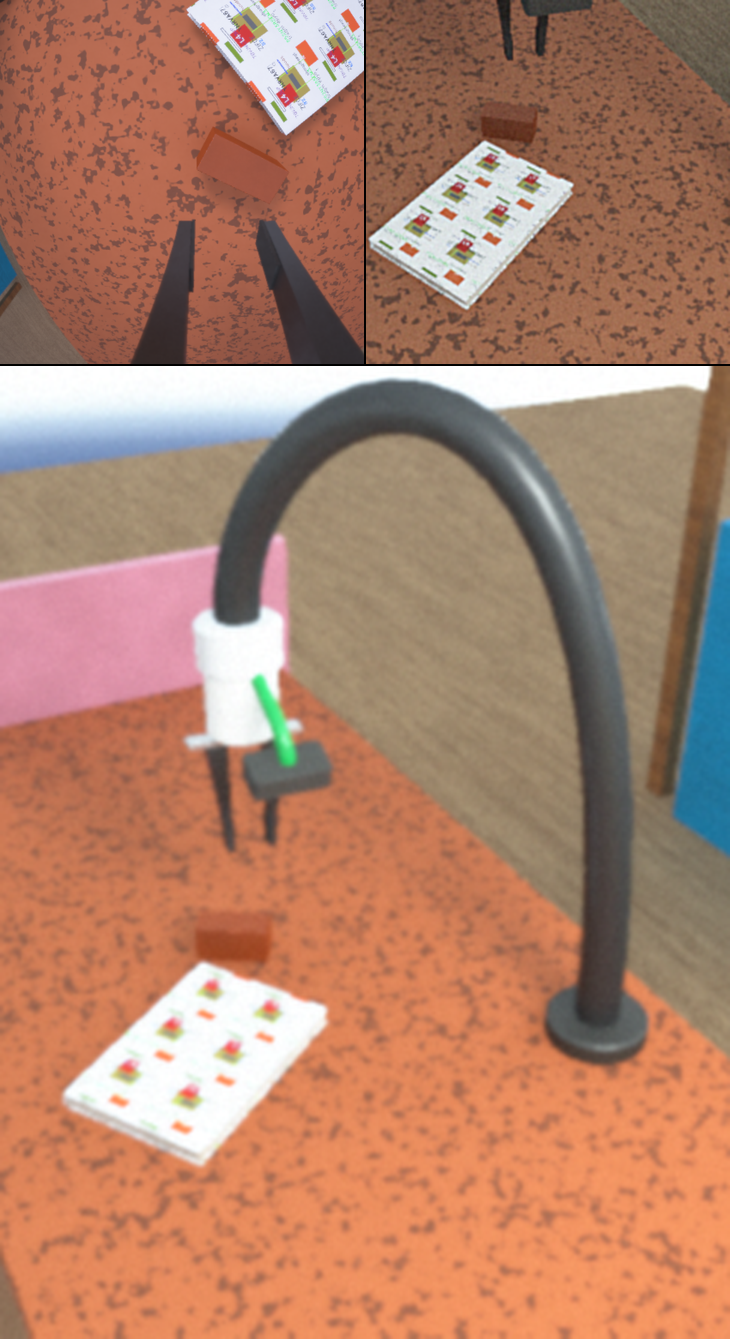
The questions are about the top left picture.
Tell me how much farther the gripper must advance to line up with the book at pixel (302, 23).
Around 4.0 in to go.
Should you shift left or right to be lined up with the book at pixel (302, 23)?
Hmm, right.
